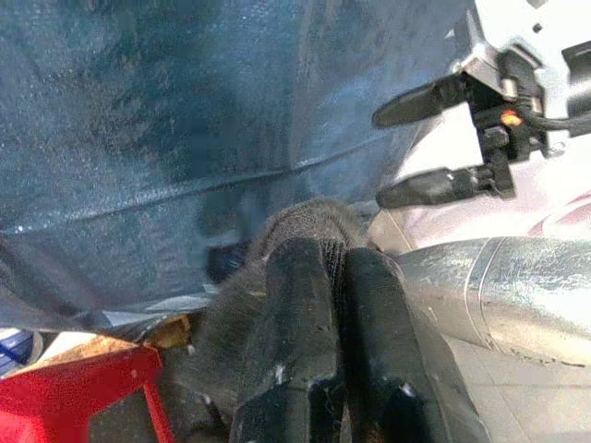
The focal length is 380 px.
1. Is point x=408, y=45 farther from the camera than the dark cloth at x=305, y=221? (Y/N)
Y
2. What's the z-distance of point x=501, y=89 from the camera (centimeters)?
20.1cm
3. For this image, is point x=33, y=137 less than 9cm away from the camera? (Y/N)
N
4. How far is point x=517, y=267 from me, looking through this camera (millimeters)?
282mm
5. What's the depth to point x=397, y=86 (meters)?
0.376m
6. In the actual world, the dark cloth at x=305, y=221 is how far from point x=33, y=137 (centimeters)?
18.2cm
